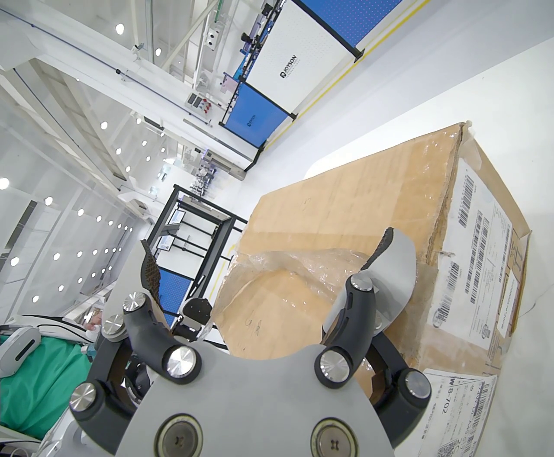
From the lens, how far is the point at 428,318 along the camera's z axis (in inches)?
3.86

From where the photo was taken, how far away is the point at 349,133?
6.258 ft

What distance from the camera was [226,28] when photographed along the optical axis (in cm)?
372.8

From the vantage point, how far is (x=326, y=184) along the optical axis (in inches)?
8.40

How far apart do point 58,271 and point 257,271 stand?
625.3cm

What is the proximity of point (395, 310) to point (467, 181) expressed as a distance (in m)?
0.109

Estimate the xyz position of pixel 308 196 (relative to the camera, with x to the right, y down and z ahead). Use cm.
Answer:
(4.1, -3.0, 23.0)

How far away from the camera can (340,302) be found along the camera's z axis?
0.274 ft

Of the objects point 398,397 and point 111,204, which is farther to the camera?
point 111,204

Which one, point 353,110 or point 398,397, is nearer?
point 398,397

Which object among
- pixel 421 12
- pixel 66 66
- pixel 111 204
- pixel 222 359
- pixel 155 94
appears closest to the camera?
pixel 222 359

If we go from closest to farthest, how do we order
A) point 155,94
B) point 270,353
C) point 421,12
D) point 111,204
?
point 270,353 < point 421,12 < point 155,94 < point 111,204

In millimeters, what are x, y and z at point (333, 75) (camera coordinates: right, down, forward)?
(890, -2121, 2860)

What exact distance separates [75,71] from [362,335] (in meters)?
4.749

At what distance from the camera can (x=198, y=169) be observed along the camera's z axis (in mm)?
5247

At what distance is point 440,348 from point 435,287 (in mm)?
35

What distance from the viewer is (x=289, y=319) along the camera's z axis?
0.179 meters

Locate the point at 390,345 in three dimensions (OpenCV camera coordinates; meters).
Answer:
(0.048, 0.049, 0.082)

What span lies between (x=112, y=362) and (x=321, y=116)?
3073mm

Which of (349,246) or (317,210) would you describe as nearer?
(349,246)

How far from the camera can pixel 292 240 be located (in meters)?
0.222

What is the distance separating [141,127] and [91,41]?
2420 mm

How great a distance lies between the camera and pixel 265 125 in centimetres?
423.8
